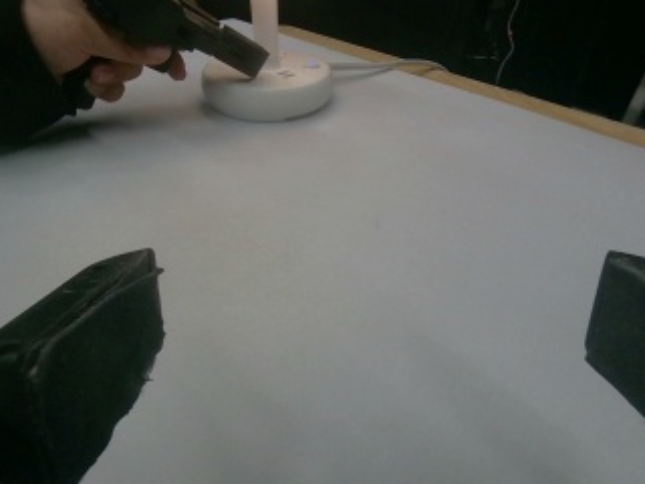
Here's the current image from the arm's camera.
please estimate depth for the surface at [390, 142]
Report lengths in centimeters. 34.6
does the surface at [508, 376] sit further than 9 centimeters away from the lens yes
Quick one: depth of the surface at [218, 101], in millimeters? 366
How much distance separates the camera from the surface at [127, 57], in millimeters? 302
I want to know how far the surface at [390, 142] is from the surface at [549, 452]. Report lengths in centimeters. 24.6
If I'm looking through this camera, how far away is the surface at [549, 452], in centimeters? 15.9
